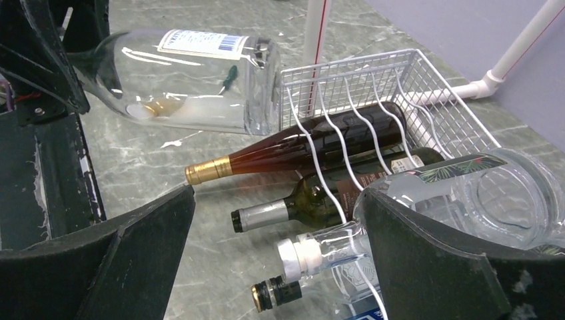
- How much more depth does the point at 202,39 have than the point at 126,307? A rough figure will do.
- Around 15 centimetres deeper.
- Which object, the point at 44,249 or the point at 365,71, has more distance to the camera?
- The point at 365,71 is further away.
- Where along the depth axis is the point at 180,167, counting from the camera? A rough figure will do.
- That's 45 centimetres.
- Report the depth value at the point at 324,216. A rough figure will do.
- Close to 36 centimetres.
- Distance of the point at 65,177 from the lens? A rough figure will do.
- Its depth is about 43 centimetres.
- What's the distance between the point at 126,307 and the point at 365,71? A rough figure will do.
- Around 39 centimetres.
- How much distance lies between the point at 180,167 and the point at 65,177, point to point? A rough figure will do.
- Straight line: 17 centimetres.
